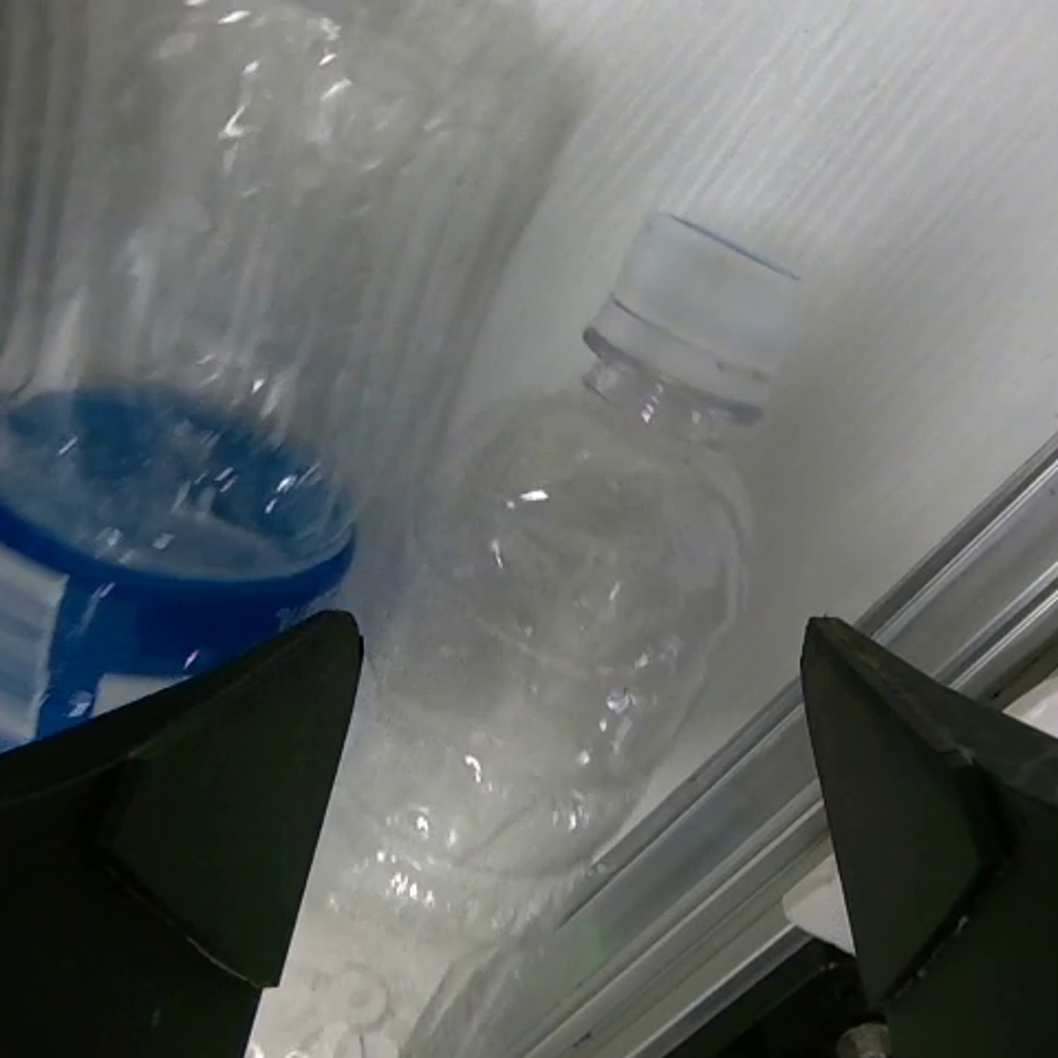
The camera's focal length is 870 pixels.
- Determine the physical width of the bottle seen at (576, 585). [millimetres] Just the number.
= 77
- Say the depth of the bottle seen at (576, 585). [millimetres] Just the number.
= 198
